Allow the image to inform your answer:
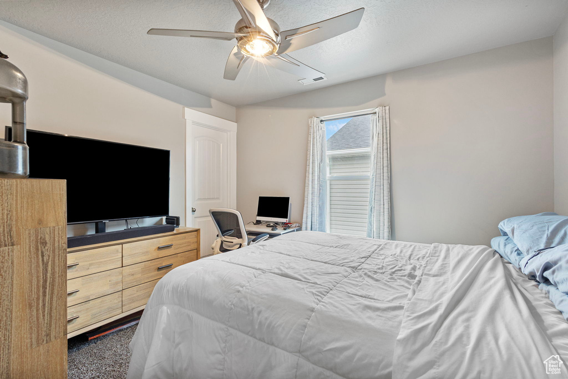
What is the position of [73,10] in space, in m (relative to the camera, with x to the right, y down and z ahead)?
(-1.65, -1.40, 2.04)

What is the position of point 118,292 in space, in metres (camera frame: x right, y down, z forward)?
(-1.43, 0.89, 2.25)

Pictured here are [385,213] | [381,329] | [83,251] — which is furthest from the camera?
[385,213]

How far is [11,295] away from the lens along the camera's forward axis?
47cm

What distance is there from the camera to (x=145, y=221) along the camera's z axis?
9.91 feet

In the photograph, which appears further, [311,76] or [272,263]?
[311,76]

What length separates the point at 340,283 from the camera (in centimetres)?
119

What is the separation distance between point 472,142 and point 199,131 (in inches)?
135

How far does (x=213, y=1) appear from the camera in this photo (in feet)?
6.36

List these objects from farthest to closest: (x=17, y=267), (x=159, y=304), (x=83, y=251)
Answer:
(x=83, y=251)
(x=159, y=304)
(x=17, y=267)

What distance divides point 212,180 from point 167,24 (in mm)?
2246

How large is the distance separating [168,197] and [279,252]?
1868 mm

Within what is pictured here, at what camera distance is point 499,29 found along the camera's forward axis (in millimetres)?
2305

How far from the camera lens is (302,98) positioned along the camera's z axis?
12.6ft

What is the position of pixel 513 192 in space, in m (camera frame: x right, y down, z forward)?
(2.26, 0.03, 2.56)

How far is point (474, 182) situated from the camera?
2.72 m

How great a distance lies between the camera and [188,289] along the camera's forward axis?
1.29 metres

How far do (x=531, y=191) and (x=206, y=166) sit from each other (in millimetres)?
3859

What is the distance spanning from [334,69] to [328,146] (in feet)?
3.41

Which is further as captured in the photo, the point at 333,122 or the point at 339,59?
the point at 333,122

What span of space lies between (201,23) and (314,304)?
2349 millimetres

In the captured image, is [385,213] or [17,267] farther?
[385,213]

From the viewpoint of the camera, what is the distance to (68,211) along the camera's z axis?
2.23m
